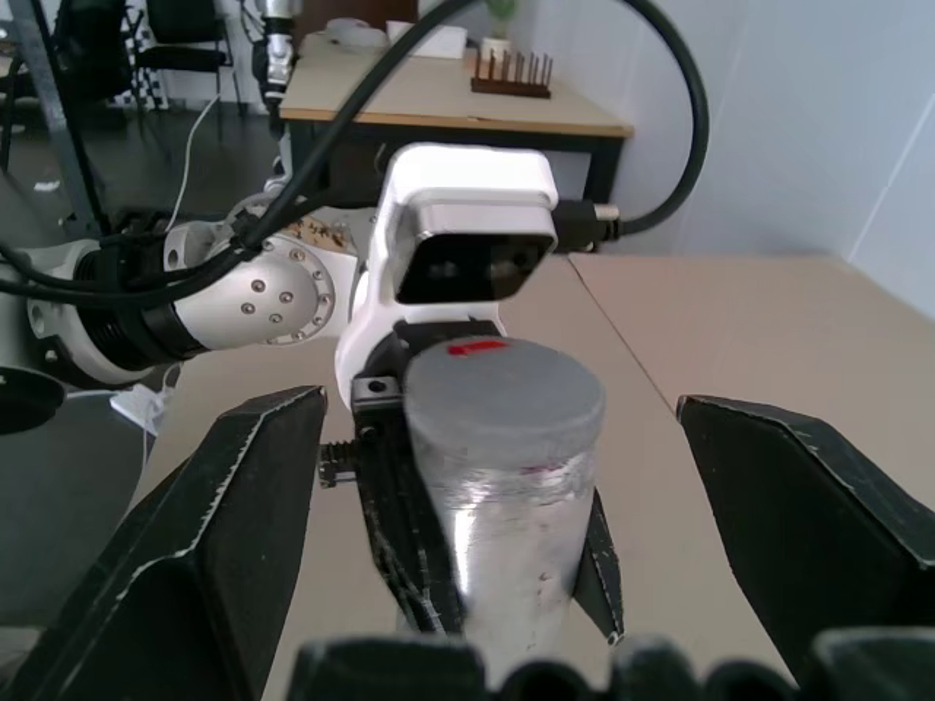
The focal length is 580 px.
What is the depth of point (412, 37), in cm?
15.8
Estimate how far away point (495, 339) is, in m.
0.155
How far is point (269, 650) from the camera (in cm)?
7.2
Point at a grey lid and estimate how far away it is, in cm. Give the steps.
Position in the image: (506, 395)
Edges: (405, 401), (604, 401)
Size in the image = 604 − 405 = 199 px
Real size ≈ 4.1 cm
Distance = focal length × real size ÷ size in the image = 580 × 4.1 ÷ 199 = 11.9 cm
